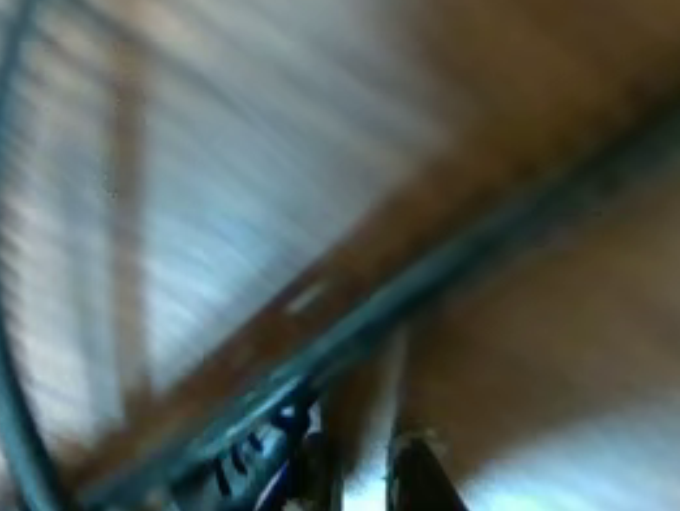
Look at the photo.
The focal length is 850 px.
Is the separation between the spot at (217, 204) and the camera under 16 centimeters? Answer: Yes.
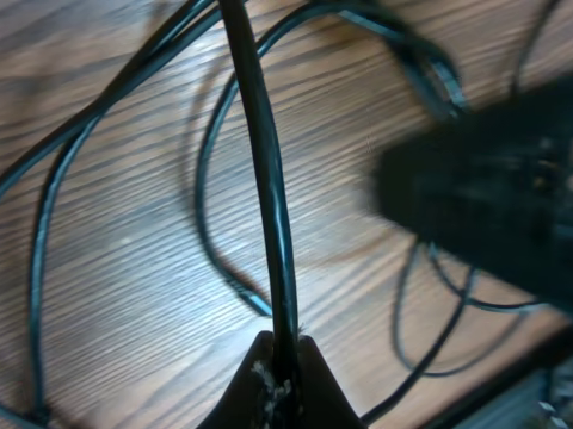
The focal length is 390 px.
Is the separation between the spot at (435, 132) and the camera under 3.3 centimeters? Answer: No.
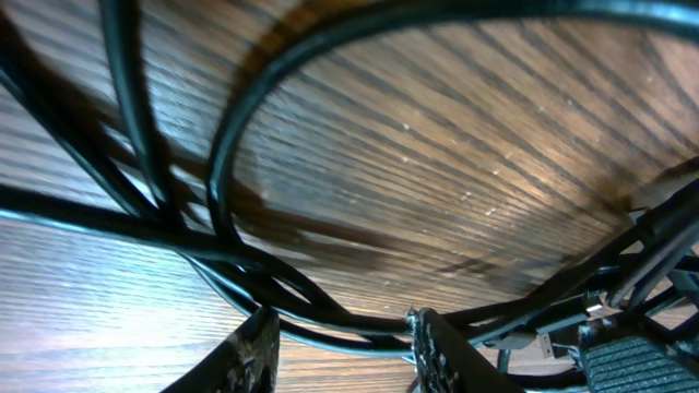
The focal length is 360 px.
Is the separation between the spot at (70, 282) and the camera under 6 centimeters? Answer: No.
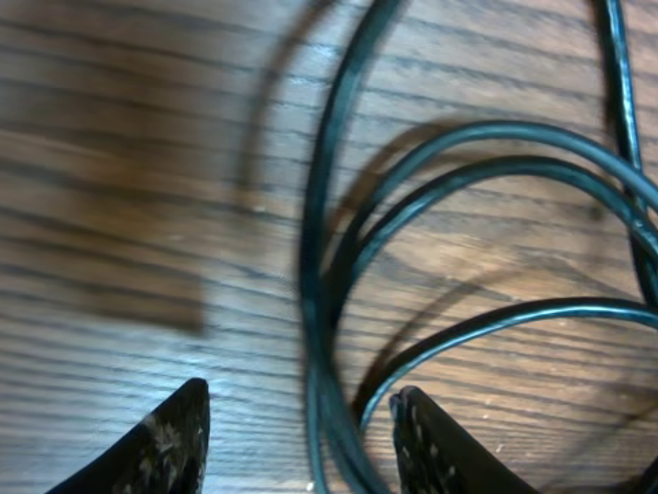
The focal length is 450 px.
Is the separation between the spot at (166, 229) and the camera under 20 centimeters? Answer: Yes.
